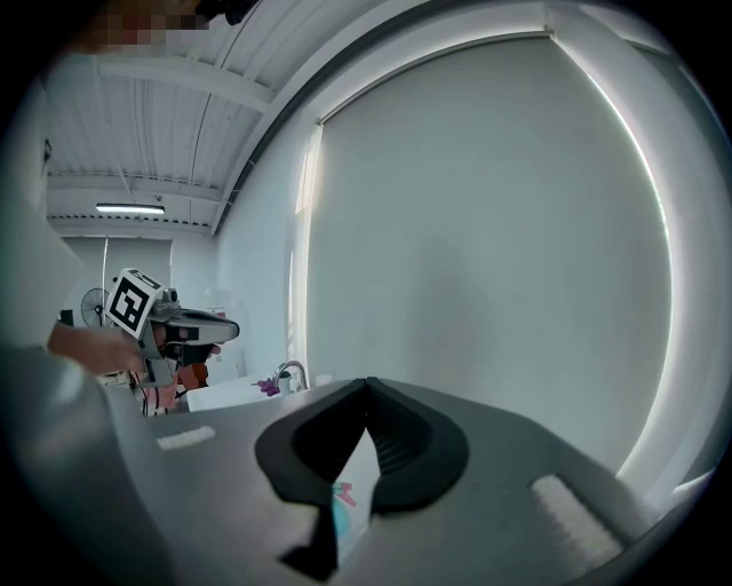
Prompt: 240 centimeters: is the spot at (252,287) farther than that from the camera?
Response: No.

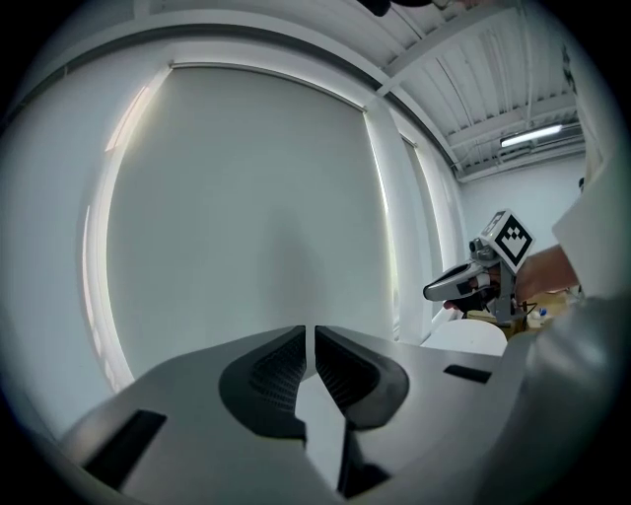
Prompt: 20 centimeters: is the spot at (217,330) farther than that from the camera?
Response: Yes.

